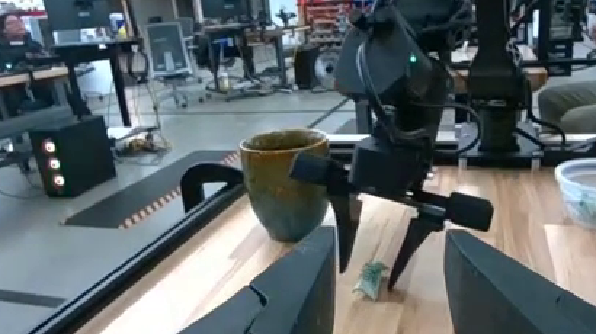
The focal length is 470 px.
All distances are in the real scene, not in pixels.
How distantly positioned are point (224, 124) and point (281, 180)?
429.7 centimetres

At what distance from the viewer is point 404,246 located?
42.1 centimetres

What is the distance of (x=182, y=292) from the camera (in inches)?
18.97

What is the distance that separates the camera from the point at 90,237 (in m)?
2.893

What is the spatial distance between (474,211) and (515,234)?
15.0 cm

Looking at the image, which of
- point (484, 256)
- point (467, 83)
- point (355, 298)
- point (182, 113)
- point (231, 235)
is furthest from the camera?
point (182, 113)

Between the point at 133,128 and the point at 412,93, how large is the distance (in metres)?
4.444

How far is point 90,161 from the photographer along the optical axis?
372.9cm

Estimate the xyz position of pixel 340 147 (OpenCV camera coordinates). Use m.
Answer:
(0.078, -0.035, 0.834)

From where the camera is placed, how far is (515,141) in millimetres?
703

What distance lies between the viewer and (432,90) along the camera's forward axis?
39.8cm

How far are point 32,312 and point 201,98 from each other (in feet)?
12.584

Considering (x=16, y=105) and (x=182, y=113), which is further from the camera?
(x=182, y=113)

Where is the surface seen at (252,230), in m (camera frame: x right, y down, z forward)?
(-0.055, 0.079, 0.599)

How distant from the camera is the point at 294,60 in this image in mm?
5358

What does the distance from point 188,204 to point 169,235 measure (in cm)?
16.7

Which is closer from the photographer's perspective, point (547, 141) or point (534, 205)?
point (534, 205)

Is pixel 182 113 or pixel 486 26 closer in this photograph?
pixel 486 26

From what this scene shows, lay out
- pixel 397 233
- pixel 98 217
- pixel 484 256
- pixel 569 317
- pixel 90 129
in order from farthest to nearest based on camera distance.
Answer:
pixel 90 129
pixel 98 217
pixel 397 233
pixel 484 256
pixel 569 317

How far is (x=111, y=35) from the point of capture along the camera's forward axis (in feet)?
13.362

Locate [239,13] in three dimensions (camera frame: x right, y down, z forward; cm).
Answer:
(-64.6, -172.8, 543.7)

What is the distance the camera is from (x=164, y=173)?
153.58 inches
